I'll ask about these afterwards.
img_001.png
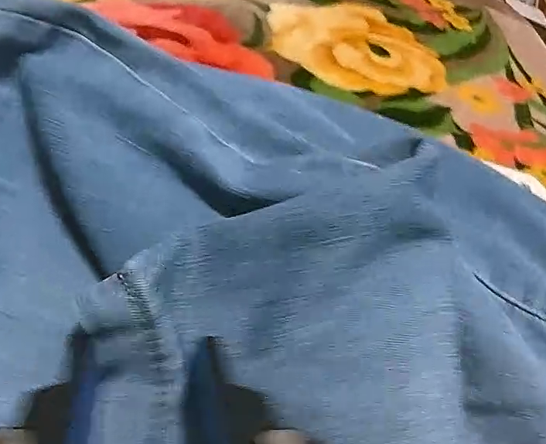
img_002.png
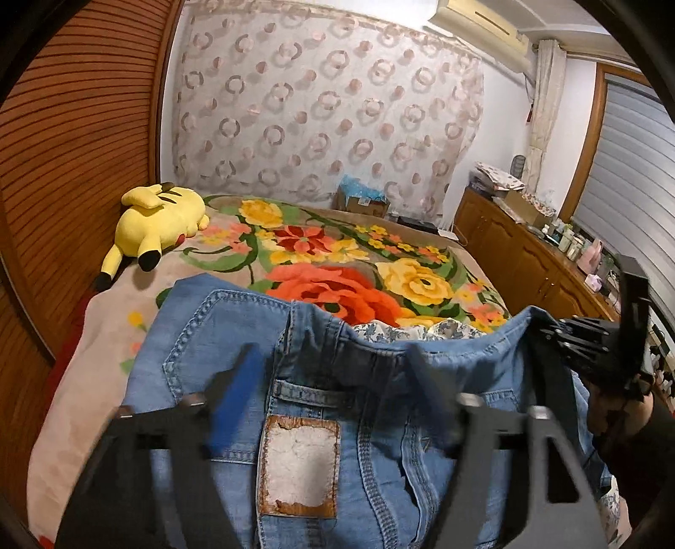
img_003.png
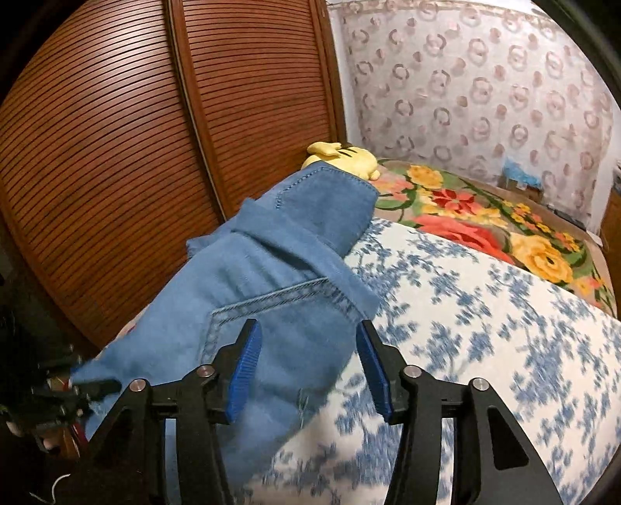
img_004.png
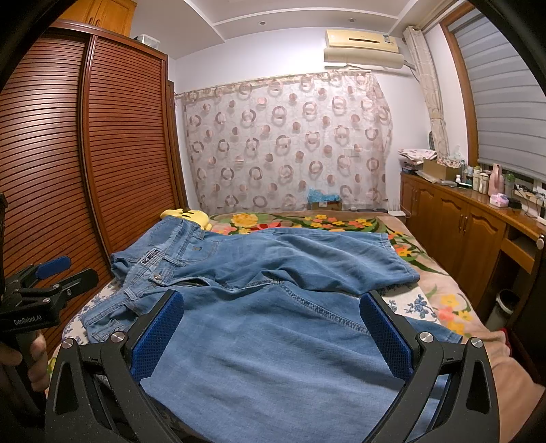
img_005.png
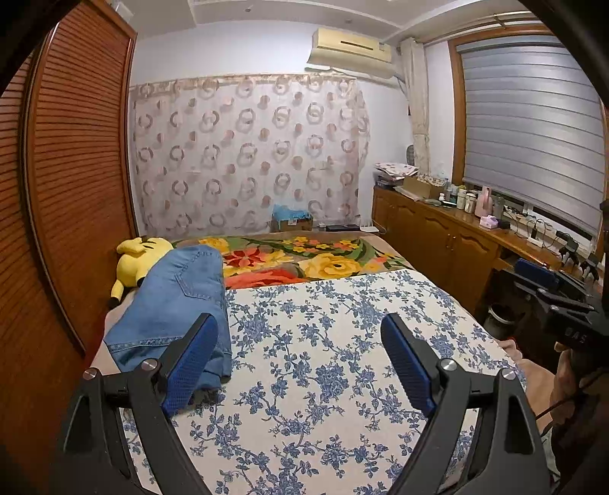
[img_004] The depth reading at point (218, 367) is 20.7 centimetres.
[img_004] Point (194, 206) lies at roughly 237.8 centimetres from the camera.
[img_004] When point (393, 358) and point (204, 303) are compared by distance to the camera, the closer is point (393, 358).
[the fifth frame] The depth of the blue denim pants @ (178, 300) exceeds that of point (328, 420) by 8.1 centimetres.
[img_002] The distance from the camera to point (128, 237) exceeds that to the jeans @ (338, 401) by 37.6 centimetres.
